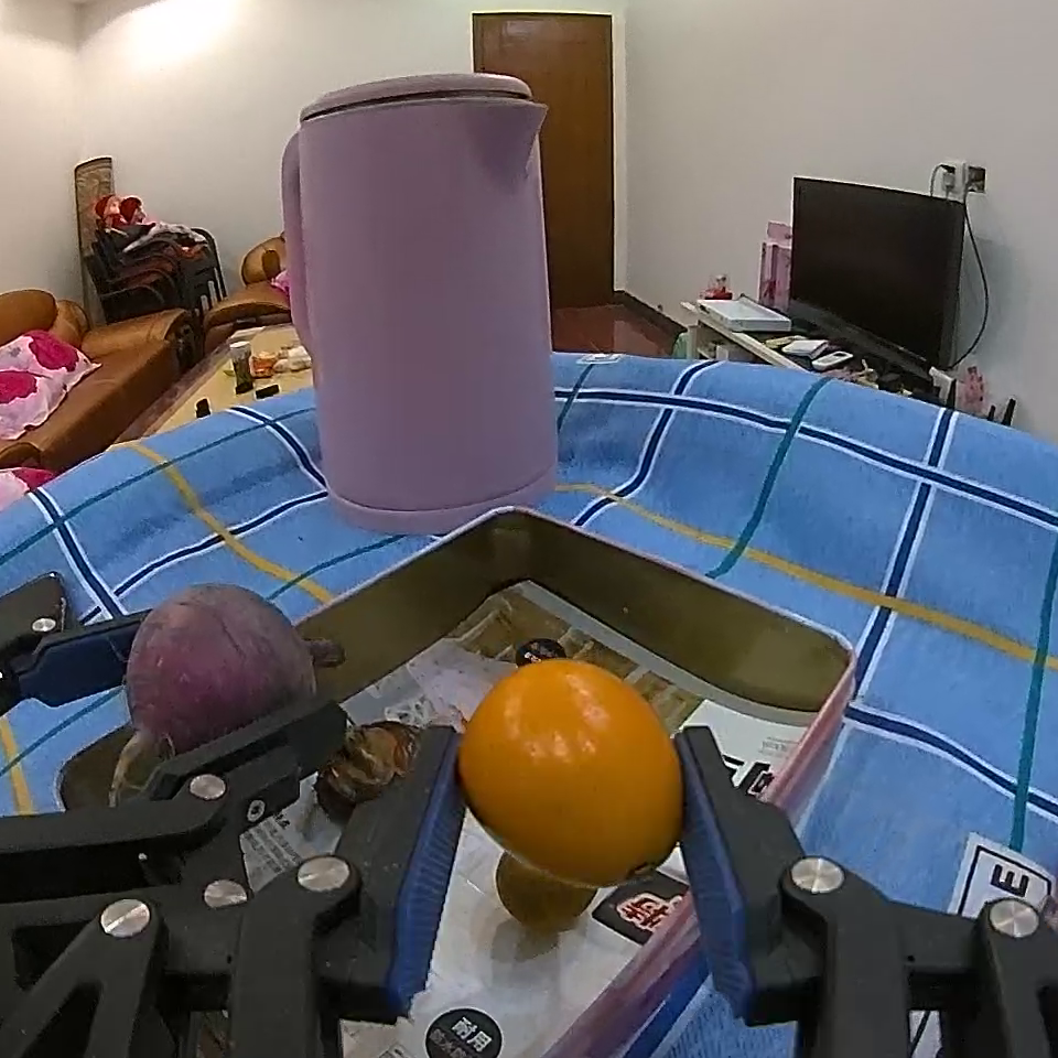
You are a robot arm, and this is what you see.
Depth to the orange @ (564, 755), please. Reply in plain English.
Roughly 10.0 centimeters.
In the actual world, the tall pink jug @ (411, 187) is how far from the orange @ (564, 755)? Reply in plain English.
It's about 26.4 centimeters.
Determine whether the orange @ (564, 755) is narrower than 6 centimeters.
yes
